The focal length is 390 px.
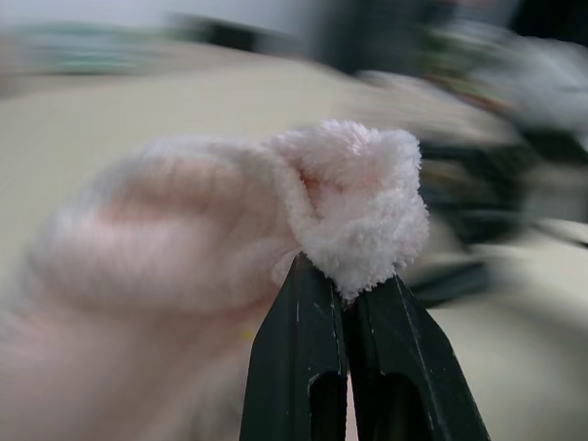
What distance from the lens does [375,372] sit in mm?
61

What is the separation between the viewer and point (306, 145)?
0.095 meters

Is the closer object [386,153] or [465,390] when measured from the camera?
[465,390]

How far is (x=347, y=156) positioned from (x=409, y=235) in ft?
0.084

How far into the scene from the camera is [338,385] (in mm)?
61

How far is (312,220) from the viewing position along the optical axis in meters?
0.085

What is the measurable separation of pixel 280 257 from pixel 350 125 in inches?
1.47

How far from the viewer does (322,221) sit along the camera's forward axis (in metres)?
0.084

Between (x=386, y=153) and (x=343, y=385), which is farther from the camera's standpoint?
(x=386, y=153)

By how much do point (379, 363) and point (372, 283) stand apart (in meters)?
0.014

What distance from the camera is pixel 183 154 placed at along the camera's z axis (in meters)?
0.115

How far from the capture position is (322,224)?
0.272ft

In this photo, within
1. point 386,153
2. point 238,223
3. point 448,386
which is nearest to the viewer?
point 448,386

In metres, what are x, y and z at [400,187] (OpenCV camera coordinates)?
(0.021, -0.007, 0.077)

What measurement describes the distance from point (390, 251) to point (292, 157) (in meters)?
0.038

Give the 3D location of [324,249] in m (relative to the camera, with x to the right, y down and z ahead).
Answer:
(0.006, 0.006, 0.074)

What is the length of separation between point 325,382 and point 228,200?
0.065m

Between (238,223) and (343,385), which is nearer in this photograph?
(343,385)

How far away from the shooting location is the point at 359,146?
0.087 metres

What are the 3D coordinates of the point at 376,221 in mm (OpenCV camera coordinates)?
(16, 0, 72)

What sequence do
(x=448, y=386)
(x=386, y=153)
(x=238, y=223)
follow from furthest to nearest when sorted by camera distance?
(x=238, y=223) > (x=386, y=153) > (x=448, y=386)

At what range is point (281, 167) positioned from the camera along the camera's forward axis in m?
0.097
